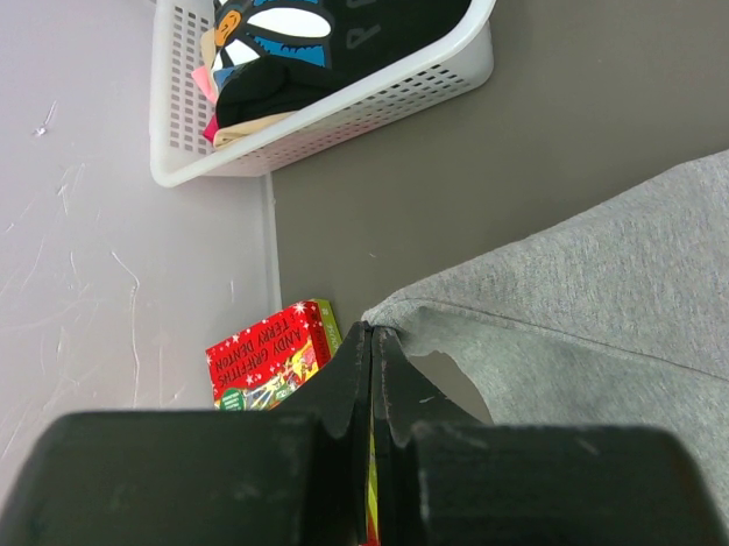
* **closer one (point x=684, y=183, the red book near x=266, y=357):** point x=684, y=183
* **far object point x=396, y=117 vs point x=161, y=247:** point x=161, y=247
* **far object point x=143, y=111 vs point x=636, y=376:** point x=143, y=111
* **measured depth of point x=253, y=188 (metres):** 0.556
